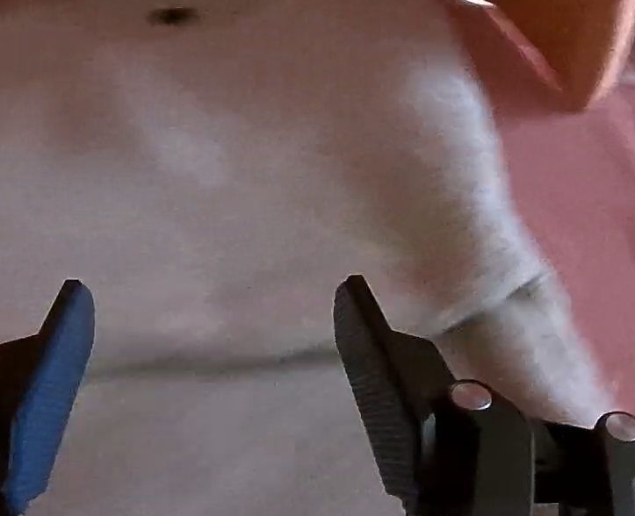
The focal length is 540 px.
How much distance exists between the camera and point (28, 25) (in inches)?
9.31

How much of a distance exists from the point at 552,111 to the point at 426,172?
85 millimetres

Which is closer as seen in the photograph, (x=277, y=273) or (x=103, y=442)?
(x=103, y=442)

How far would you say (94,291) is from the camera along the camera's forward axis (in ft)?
0.543

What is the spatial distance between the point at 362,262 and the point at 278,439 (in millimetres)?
61

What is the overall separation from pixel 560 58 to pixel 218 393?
0.708ft

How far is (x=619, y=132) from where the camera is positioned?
0.219 meters

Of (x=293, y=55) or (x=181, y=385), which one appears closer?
(x=181, y=385)

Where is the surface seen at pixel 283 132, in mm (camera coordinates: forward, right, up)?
(203, -13, 48)

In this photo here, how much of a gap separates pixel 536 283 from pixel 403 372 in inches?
3.97

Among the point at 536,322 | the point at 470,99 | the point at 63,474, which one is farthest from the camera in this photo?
the point at 470,99

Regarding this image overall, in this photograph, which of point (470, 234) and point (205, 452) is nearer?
point (205, 452)

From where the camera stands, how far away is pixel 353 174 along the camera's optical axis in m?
0.193

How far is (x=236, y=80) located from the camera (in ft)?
0.721

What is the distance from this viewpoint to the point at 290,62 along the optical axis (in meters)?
0.225

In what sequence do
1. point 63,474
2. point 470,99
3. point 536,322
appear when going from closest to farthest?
point 63,474 < point 536,322 < point 470,99

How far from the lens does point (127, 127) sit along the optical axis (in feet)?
0.671

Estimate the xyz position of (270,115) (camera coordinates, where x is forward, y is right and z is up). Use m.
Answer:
(0.208, -0.018, 0.056)

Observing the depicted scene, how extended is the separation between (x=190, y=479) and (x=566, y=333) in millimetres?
123

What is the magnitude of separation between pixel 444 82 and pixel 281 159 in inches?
3.18

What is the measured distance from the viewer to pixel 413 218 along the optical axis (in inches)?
7.24

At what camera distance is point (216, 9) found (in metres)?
0.243

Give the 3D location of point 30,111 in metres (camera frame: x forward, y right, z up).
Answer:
(0.209, -0.126, 0.062)
